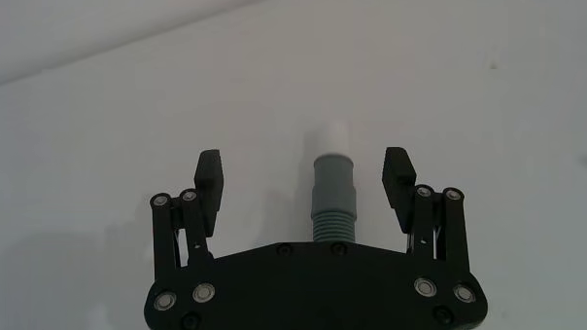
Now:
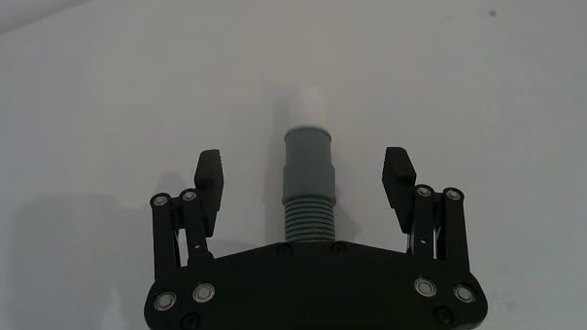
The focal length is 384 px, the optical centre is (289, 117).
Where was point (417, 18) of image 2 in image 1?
[427, 76]
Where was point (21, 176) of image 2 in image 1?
[89, 187]
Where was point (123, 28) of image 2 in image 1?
[178, 70]
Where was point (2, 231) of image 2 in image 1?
[71, 232]
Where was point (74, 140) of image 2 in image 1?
[134, 160]
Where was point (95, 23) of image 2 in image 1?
[155, 64]
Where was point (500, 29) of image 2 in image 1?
[498, 90]
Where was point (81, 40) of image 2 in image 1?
[142, 77]
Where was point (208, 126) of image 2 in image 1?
[247, 156]
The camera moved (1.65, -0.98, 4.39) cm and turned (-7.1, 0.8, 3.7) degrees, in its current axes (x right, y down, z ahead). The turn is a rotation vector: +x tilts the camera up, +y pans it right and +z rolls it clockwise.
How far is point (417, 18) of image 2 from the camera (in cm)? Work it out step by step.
In image 1: (427, 76)
Lens distortion: small
Without the rotation = (427, 76) rotated by (7.1, -0.8, -3.7) degrees = (419, 18)
Shift in x = 419 - 417 = 2 px, too small to triangulate
Depth by eye: about 28.9 cm
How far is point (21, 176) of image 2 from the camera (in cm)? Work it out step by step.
In image 1: (89, 187)
Lens distortion: small
Without the rotation = (89, 187) rotated by (7.1, -0.8, -3.7) degrees = (89, 152)
Shift in x = 89 - 21 = 68 px
Pixels from centre = 89 - 289 = -200 px
Depth = (focal length * move right - pixels from centre * move ahead) / shift = (384 * 1.65 - (-200) * 4.39) / 68 = (633.6 - (-878)) / 68 = 1511.6 / 68 = 22.2 cm
